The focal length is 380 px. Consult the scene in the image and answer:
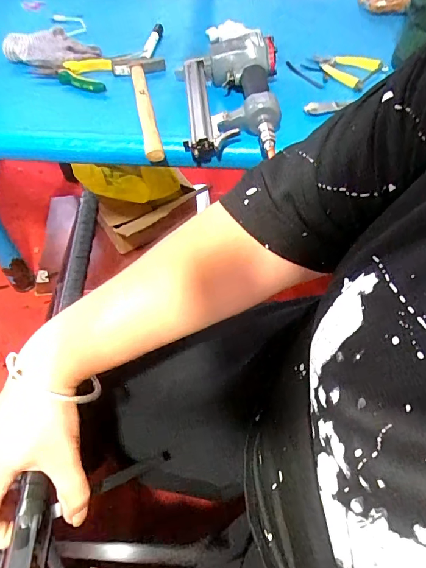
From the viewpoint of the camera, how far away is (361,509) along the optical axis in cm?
19.0

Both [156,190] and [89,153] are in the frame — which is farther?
[156,190]

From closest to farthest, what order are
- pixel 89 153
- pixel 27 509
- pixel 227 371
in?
pixel 27 509
pixel 227 371
pixel 89 153

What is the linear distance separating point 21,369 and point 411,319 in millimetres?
241

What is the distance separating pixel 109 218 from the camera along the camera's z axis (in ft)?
3.35

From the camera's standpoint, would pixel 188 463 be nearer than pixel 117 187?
Yes

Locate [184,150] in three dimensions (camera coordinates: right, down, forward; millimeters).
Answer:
(-44, -205, 592)

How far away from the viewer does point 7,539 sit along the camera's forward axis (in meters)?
0.26

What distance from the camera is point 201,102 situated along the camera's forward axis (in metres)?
0.68

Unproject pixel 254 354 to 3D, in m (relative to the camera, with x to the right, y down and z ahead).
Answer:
(0.041, 0.069, 0.371)

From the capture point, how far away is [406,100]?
21.8 centimetres

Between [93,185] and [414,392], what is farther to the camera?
[93,185]

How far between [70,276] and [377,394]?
11.39 inches

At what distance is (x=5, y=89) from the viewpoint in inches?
27.20

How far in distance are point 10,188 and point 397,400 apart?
1.31 metres

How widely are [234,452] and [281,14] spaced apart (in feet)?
3.11

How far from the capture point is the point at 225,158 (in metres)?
0.59

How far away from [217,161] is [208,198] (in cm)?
40.1

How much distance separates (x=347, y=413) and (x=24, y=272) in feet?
3.28

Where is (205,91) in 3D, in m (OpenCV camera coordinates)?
(-0.013, -0.340, 0.682)

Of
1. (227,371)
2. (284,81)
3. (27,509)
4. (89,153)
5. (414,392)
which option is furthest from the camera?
(284,81)

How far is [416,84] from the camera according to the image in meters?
0.22

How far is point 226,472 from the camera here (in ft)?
1.26
